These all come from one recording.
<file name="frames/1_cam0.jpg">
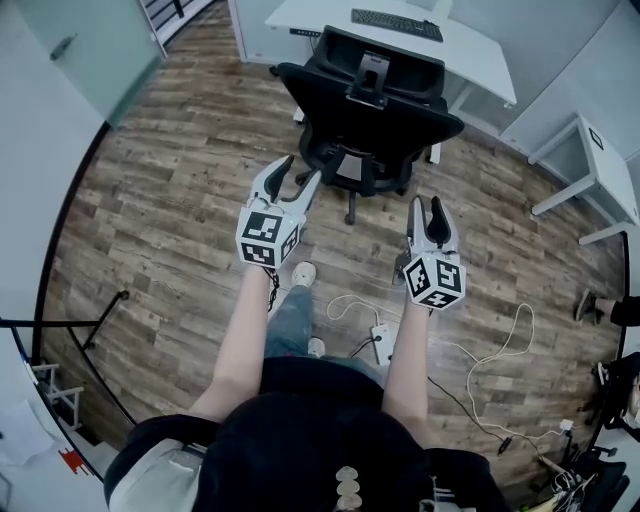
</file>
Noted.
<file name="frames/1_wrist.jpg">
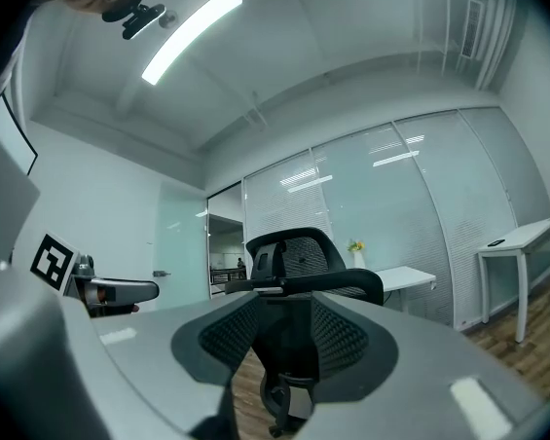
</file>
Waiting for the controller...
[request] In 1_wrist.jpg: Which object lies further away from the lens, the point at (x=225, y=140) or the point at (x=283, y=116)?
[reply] point at (x=225, y=140)
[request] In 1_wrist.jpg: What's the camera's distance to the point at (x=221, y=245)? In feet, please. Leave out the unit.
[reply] 7.8
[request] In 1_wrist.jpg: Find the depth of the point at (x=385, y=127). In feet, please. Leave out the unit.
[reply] 4.2
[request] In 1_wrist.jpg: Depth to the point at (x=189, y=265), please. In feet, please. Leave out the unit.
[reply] 6.6
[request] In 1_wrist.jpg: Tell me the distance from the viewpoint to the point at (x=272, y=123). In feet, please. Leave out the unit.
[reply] 7.0
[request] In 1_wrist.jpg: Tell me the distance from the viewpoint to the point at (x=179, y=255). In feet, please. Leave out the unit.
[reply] 6.3
